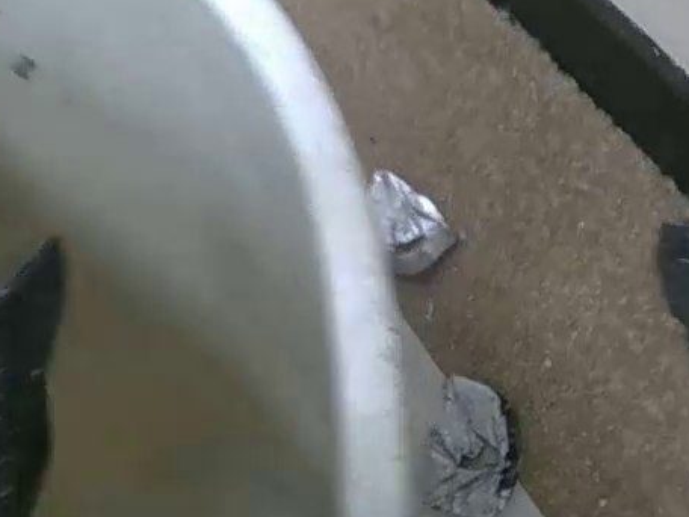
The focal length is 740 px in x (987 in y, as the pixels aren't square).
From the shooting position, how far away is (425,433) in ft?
1.32

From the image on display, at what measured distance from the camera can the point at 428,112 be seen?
1.565ft

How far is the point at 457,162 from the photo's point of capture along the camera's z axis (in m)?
0.46

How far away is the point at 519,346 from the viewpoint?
0.42m

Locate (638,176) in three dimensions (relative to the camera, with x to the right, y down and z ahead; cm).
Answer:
(17.1, -3.6, 43.8)

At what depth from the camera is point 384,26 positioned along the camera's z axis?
1.657 feet

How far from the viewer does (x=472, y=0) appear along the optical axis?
1.642 feet

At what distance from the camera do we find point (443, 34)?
49.6 centimetres

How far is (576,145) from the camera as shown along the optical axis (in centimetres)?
45.3

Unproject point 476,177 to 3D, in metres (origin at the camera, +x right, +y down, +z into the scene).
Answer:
(0.080, -0.037, 0.456)

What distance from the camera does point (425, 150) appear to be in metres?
0.47
